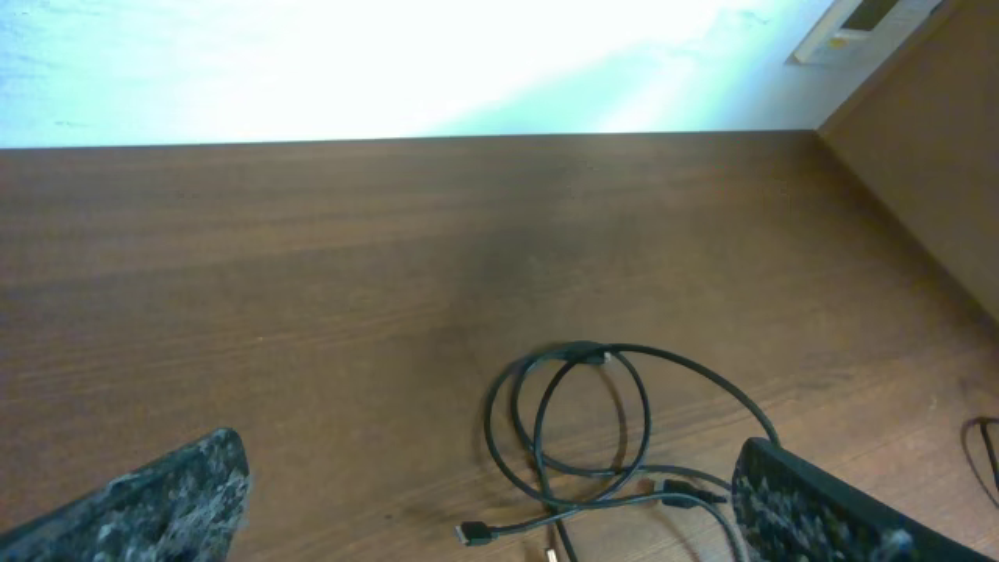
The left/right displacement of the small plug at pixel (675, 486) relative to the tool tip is 15.4 cm right.
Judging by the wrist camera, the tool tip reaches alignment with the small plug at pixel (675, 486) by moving down.
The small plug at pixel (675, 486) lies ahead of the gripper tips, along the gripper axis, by 24.9 cm.
